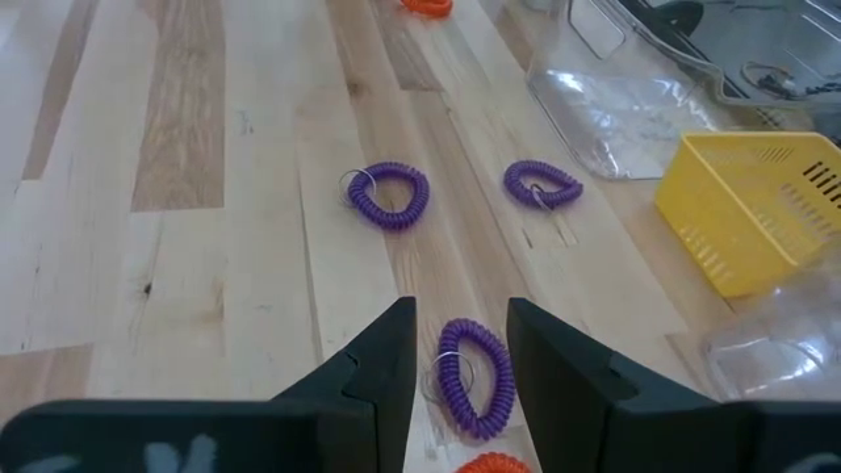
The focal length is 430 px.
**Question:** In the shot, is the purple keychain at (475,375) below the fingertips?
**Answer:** Yes.

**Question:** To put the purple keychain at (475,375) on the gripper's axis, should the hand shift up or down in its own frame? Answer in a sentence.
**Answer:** In the tool frame, pointing straight at the purple keychain at (475,375) requires the gripper to move down.

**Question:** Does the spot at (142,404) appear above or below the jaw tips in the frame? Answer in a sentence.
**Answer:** In the frame, the spot at (142,404) is below the jaw tips.

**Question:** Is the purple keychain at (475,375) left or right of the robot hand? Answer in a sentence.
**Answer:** From the hand's current position, the purple keychain at (475,375) is to the right.

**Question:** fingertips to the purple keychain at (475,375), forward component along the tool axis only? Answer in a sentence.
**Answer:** Depth-wise, along the approach, the purple keychain at (475,375) lies in front of the fingers by 3.0 inches.

